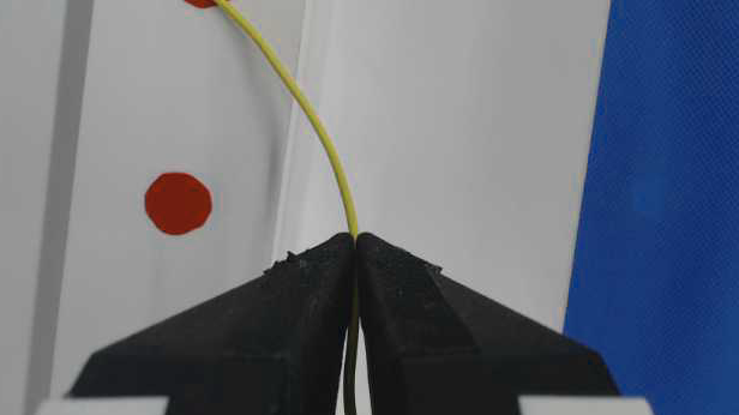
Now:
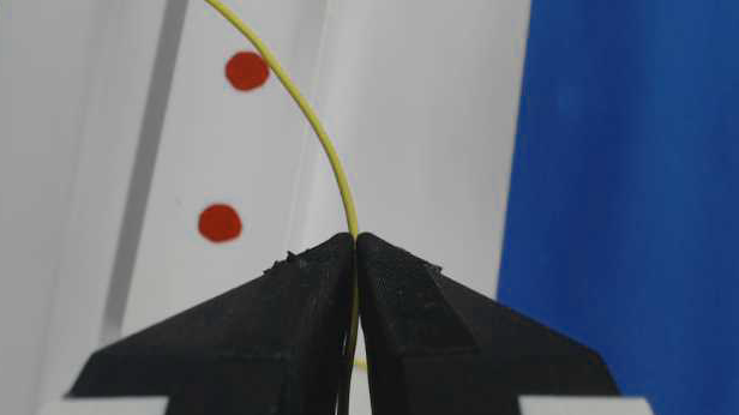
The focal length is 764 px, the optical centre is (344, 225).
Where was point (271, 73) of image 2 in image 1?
[217, 204]
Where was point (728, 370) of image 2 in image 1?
out of view
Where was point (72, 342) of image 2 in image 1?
out of view
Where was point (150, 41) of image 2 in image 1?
[37, 131]
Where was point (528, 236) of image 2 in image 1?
hidden
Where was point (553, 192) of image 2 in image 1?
[636, 330]
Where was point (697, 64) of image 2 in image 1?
out of view
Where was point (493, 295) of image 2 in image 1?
out of view
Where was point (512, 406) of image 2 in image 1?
on the gripper
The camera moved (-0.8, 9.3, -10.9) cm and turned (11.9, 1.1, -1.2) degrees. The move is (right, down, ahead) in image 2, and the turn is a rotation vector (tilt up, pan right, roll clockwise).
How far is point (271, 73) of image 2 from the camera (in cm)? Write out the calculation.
Match in image 1: (217, 204)
Lens distortion: small
Without the rotation = (217, 204) rotated by (-11.9, -1.1, 1.2) degrees = (198, 361)
Shift in y = 361 − 73 = 288 px
Pixels from centre = 361 − 225 = 136 px
Depth = (focal length × move down − pixels from centre × move ahead) ÷ shift = (764 × 9.3 − 136 × (-10.9)) ÷ 288 = (7105.2 − (-1482.4)) ÷ 288 = 8587.6 ÷ 288 = 29.8 cm
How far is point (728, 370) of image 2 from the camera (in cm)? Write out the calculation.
Match in image 1: out of view, so can't triangulate
Estimated depth ≈ 30.9 cm
